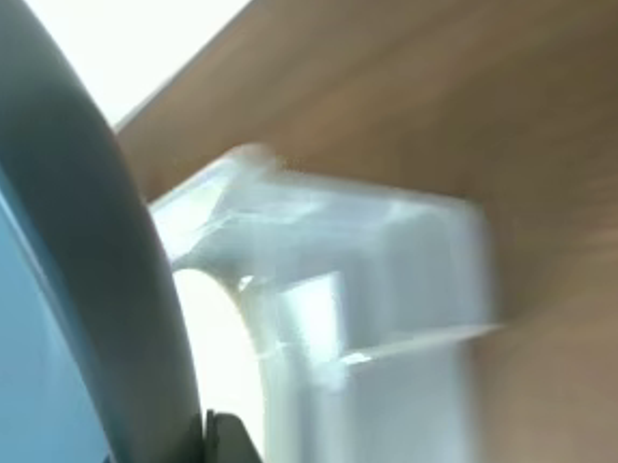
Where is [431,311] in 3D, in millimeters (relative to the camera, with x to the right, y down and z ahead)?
(63, 42, 397)

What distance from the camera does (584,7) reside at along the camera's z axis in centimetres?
32.0

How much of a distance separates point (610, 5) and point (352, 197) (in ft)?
0.563

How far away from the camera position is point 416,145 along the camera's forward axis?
0.408 m

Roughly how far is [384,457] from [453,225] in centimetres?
15.0

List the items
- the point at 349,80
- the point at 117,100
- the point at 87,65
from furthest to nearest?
the point at 117,100 → the point at 87,65 → the point at 349,80

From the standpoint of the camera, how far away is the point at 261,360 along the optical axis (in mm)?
557

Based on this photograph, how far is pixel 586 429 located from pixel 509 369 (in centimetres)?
4.3

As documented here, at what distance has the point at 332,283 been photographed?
18.67 inches

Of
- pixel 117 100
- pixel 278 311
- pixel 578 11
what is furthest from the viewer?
pixel 117 100

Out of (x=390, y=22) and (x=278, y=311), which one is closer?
(x=390, y=22)

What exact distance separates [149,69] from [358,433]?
42.6 cm

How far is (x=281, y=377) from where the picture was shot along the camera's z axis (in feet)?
1.758

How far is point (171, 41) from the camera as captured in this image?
25.35 inches

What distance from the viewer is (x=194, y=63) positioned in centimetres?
67.0

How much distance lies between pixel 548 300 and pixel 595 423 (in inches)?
2.09

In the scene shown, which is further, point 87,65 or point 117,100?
point 117,100

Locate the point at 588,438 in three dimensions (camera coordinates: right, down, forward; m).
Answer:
(0.113, 0.085, 0.323)

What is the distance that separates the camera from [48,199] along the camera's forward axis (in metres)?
0.066

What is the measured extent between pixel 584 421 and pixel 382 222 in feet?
0.499

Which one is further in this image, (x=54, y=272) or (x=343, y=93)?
(x=343, y=93)

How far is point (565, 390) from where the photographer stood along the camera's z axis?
0.332 metres

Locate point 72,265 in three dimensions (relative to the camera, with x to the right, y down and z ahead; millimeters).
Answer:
(-23, 3, 66)
